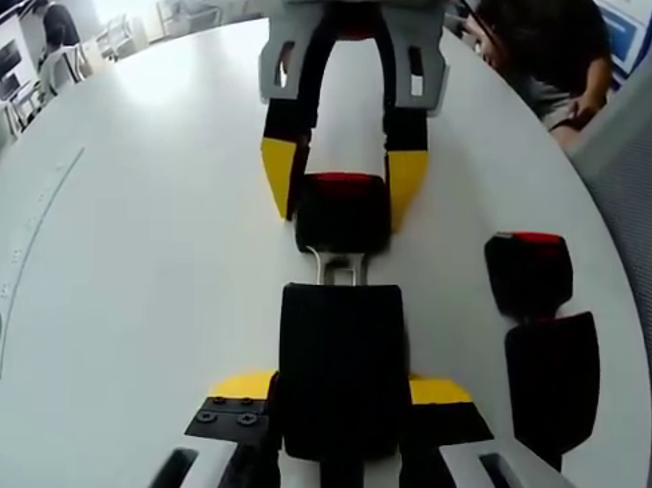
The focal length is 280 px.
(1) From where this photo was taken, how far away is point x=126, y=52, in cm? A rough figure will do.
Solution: 238 cm.
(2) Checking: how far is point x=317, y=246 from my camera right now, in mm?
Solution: 148 mm.
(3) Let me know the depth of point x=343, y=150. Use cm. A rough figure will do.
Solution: 20 cm.
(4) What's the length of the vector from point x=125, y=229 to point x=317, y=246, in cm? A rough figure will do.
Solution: 15 cm.
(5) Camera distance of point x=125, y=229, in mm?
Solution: 172 mm.
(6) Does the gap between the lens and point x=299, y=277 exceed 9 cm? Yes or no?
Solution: Yes.
